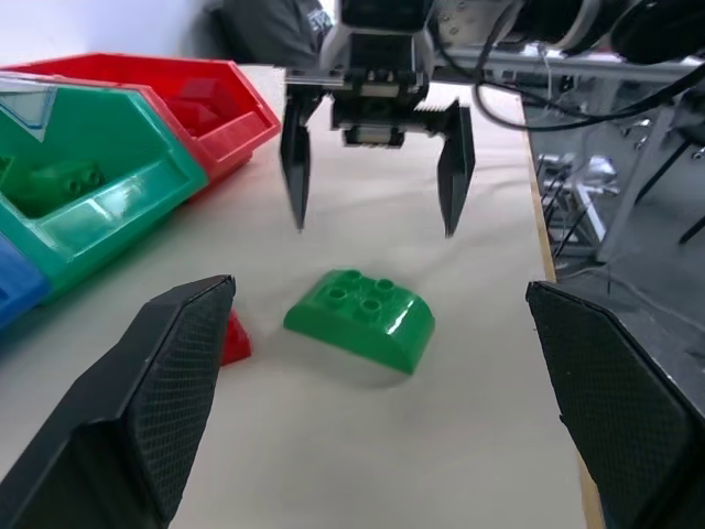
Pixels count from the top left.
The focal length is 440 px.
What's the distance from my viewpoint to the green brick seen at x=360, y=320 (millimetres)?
179 mm
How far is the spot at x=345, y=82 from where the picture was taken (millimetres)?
218 mm
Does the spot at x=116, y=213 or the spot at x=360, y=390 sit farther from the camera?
the spot at x=116, y=213
